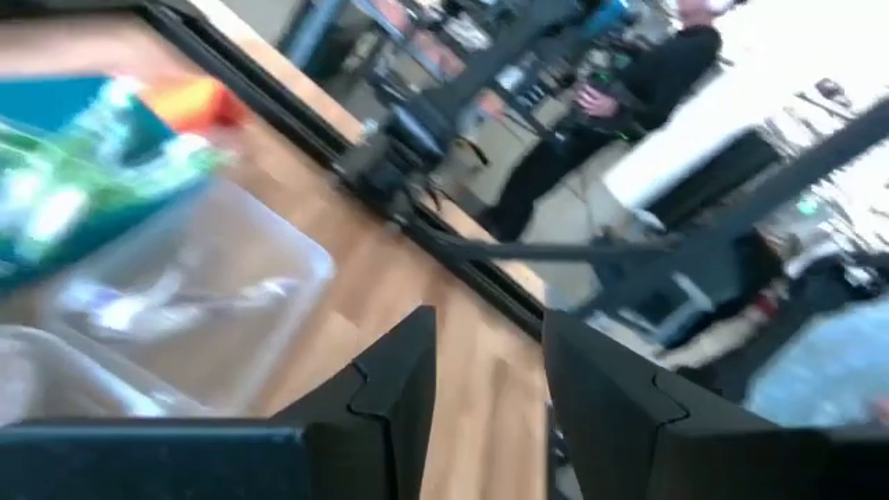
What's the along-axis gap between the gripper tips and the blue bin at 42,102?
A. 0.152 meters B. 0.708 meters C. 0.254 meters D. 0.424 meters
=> C
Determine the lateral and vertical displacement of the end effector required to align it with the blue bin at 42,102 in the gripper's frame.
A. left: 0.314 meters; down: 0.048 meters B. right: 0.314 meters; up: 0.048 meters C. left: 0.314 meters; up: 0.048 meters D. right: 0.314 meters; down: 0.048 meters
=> C
